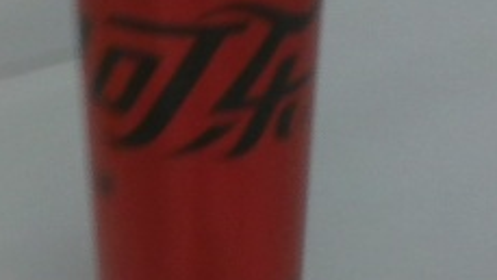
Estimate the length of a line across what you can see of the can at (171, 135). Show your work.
True size ≈ 5.2 cm
Opposite edges: (90, 135), (309, 135)
Size in the image = 309 - 90 = 219 px
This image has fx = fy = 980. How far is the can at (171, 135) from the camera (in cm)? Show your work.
Depth = focal length * true size / size in the image = 980 * 5.2 / 219 = 23.3 cm
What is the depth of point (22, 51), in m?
0.50
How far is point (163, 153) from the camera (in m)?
0.22
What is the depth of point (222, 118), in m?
0.21
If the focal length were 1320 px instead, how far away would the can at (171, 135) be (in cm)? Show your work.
Depth = focal length * true size / size in the image = 1320 * 5.2 / 219 = 31.3 cm
